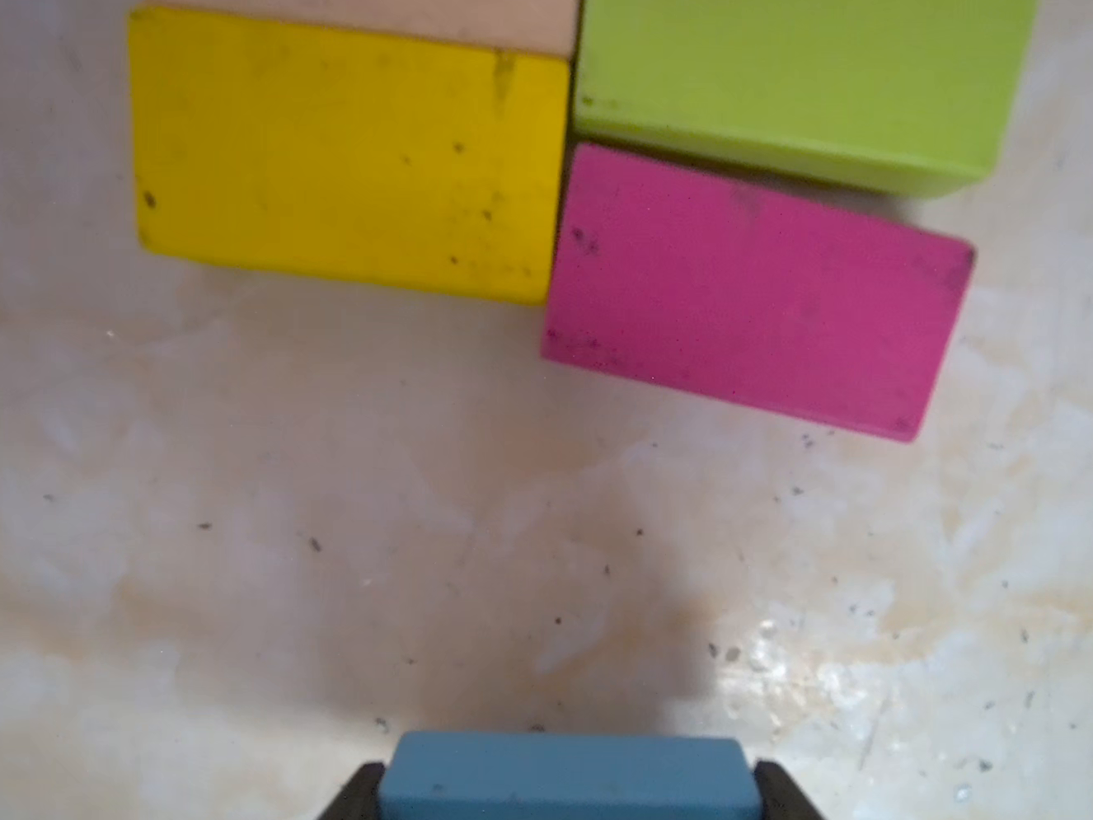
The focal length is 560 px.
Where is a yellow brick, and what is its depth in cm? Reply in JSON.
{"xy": [351, 155], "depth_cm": 7.8}
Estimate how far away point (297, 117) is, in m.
0.077
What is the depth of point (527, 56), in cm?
7.6
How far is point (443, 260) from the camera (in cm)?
8.1
